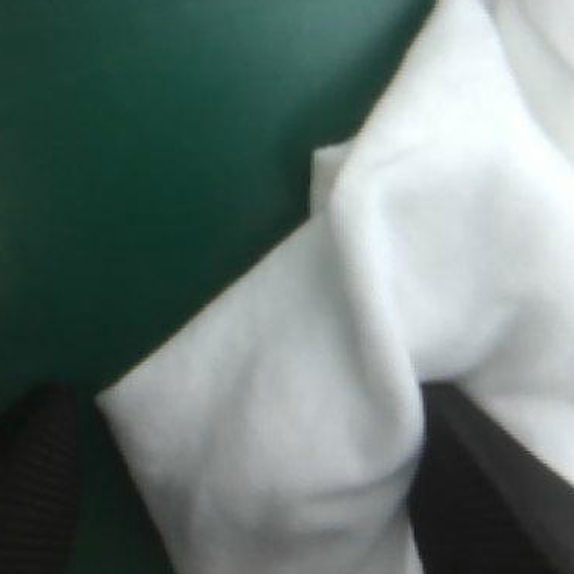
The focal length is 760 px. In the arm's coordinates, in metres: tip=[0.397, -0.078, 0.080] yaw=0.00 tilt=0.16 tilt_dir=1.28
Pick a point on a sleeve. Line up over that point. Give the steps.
Sleeve: at (280, 476)
Spot straight below the gripper: (252, 436)
Error right in the image ≈ 0.003 m
Error up in the image ≈ 0.000 m
Image right, in the arm's axes = (cos(yaw), sin(yaw)) = (cos(0.00), sin(0.00)) = (1.000, 0.000)
Image up, in the arm's axes = (-sin(yaw), cos(yaw)) = (0.000, 1.000)
Move = error right * image right + error up * image up = 0.003 * (1.000, 0.000) + 0.000 * (0.000, 1.000) = (0.003, 0.000) m
Goal = tip + move = (0.397, -0.078) + (0.003, 0.000) = (0.400, -0.078) m
Distance to move = sqrt(0.003^2 + 0.000^2) = 0.003 m
Lined up before moving (within 0.02 m)? 0.003 < 0.02, so yes
